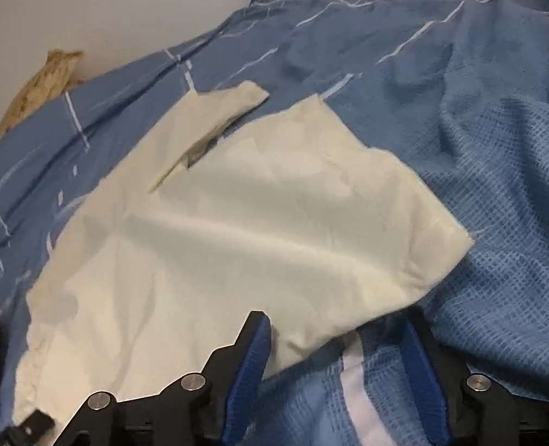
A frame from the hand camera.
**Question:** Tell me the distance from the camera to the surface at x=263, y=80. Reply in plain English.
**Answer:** Somewhere near 42.0 cm.

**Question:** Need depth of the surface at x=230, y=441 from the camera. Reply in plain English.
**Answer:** It's about 6.4 cm away.

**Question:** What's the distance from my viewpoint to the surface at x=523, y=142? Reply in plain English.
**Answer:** It's about 9.9 cm away.

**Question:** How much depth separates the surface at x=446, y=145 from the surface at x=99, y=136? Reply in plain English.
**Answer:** The surface at x=99, y=136 is farther by 65.3 cm.

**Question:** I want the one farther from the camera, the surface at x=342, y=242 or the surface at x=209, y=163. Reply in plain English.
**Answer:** That would be the surface at x=209, y=163.

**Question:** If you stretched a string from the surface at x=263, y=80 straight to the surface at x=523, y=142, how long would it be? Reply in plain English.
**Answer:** Roughly 37.5 cm.

